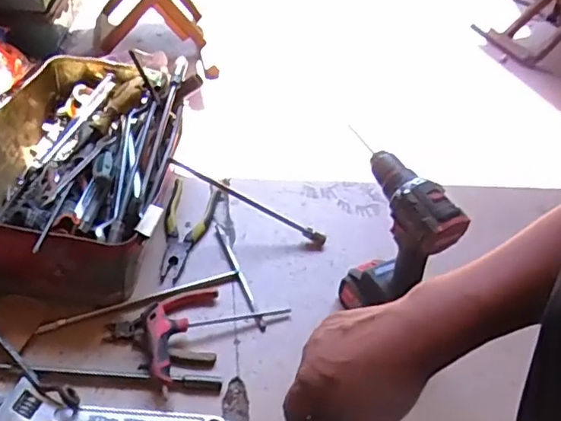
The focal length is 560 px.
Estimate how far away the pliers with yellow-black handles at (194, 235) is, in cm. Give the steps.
Opposite edges: (220, 190), (160, 283)
Real size ≈ 16.8 cm
Size in pixels = √((220 − 160)² + (283 − 190)²) = 111 px
Distance from the camera = focal length × real size ÷ size in pixels = 560 × 16.8 ÷ 111 = 84.8 cm
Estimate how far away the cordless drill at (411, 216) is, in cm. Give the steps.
Opposite edges: (351, 127), (351, 309)
Real size ≈ 23.3 cm
Size in pixels = 309 − 127 = 182 px
Distance from the camera = focal length × real size ÷ size in pixels = 560 × 23.3 ÷ 182 = 71.7 cm
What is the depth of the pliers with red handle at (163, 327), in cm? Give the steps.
Opposite edges: (103, 338), (218, 296)
Real size ≈ 15.8 cm
Size in pixels = √((218 − 103)² + (338 − 296)²) = 122 px
Distance from the camera = focal length × real size ÷ size in pixels = 560 × 15.8 ÷ 122 = 72.5 cm
